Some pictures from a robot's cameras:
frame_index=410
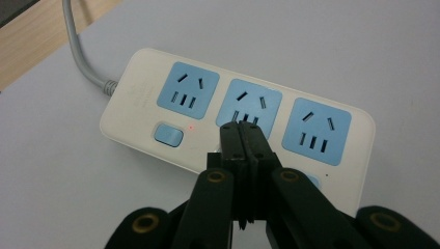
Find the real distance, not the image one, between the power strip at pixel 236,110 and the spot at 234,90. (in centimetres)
1.4
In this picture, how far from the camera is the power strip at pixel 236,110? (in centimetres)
14.3
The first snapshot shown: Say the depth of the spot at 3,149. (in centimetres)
18.6
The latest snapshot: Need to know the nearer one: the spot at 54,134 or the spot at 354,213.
spot at 354,213
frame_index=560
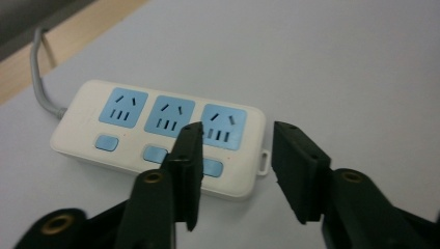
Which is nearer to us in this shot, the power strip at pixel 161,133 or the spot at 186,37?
power strip at pixel 161,133
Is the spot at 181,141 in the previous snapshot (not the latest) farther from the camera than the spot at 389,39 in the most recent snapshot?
nope
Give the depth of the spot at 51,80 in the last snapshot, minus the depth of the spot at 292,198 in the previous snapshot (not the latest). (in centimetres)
18.8
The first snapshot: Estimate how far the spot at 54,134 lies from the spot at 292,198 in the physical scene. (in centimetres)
20.0
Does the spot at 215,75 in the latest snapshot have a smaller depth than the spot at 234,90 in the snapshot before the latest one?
nope
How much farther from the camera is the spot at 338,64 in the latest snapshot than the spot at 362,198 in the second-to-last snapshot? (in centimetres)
8.2
